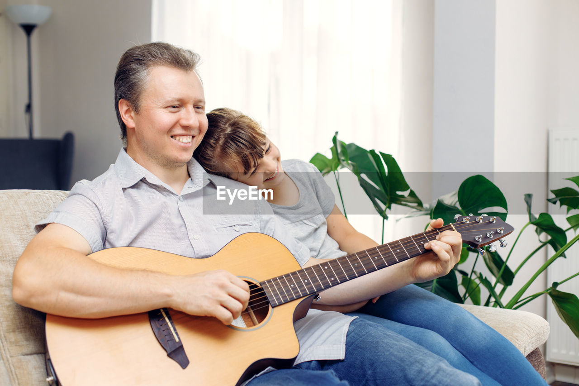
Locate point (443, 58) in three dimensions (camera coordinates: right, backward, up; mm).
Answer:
(672, -2029, 586)

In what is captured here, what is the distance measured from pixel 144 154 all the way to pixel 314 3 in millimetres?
1565

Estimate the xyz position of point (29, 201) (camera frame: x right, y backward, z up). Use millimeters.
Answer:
(-645, -1155, -21)

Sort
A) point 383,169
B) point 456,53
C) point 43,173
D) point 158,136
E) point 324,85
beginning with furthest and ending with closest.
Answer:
point 43,173 → point 324,85 → point 456,53 → point 383,169 → point 158,136

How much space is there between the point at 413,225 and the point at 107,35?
8.34 feet

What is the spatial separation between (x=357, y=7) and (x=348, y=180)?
90 cm

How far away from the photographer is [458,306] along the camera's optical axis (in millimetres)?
1245

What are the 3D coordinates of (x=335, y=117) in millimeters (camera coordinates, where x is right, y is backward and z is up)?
(242, -2457, 396)

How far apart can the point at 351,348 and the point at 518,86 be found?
1.55 metres

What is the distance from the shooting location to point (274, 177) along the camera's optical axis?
146 cm

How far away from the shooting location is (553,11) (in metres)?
2.31

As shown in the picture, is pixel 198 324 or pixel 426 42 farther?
pixel 426 42

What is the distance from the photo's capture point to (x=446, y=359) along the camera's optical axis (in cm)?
101

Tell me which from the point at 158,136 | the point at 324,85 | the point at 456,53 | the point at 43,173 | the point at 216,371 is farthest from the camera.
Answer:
the point at 43,173

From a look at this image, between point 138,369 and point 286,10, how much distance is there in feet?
6.86

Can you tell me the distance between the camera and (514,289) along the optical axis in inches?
83.6

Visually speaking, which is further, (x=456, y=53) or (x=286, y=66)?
(x=286, y=66)

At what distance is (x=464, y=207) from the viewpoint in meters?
1.50

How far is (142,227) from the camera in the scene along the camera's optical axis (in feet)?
3.66

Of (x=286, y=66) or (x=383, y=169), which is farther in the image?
(x=286, y=66)

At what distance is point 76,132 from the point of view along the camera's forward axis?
3723mm

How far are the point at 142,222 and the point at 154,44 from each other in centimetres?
48

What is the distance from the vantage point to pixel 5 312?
3.18 ft
